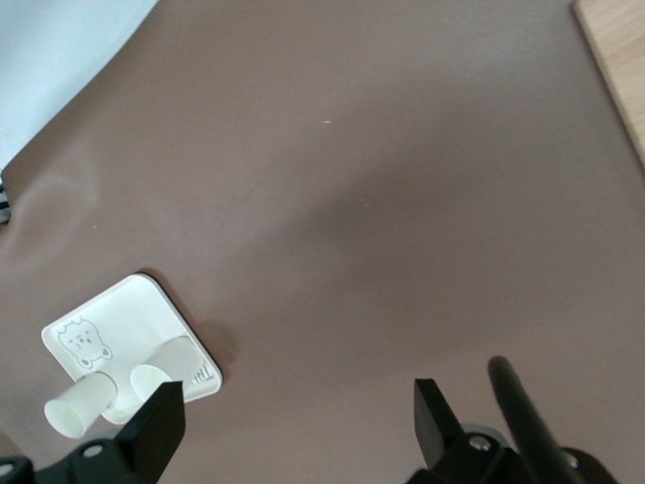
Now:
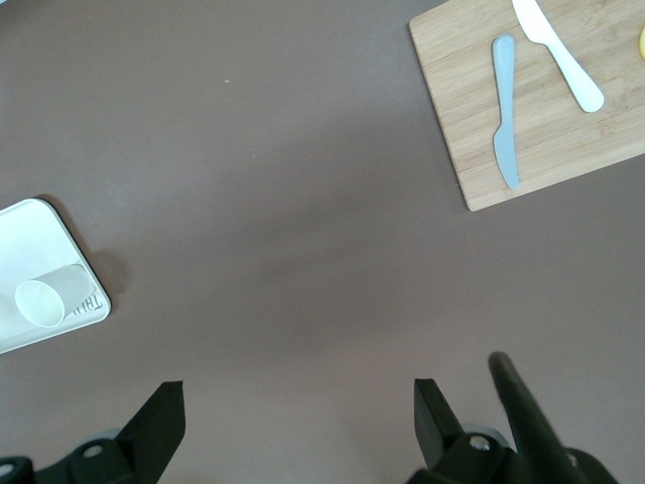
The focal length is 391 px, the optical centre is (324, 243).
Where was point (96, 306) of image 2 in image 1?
[207, 376]
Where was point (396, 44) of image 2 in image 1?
[552, 36]
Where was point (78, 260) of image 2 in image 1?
[184, 332]
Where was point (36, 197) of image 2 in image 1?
[139, 272]
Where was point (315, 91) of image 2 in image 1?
[440, 116]
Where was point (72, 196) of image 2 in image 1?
[172, 267]
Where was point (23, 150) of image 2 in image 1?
[122, 226]
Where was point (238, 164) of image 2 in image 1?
[348, 216]
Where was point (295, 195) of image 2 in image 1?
[422, 245]
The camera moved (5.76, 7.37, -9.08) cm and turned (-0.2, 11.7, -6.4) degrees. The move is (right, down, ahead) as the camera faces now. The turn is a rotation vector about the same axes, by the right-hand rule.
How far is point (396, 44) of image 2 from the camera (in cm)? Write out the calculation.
In image 1: (552, 36)
Lens distortion: small
With the camera's turn undone = (552, 36) rotated by (0.2, -11.7, 6.4) degrees = (475, 74)
Parallax in x = 475 - 396 = 79 px
Pixels from centre = 475 - 324 = 151 px
Depth = (focal length * move right - pixels from centre * move ahead) / parallax = (391 * 5.76 - 151 * (-9.08)) / 79 = (2252.16 - (-1371.08)) / 79 = 3623.24 / 79 = 45.9 cm
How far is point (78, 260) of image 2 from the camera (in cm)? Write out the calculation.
In image 1: (184, 332)
Lens distortion: small
With the camera's turn undone = (184, 332) rotated by (0.2, -11.7, 6.4) degrees = (75, 317)
Parallax in y = 317 - 260 = 57 px
Pixels from centre = 317 - 243 = 74 px
Depth = (focal length * move down - pixels from centre * move ahead) / parallax = (391 * 7.37 - 74 * (-9.08)) / 57 = (2881.67 - (-671.92)) / 57 = 3553.59 / 57 = 62.3 cm
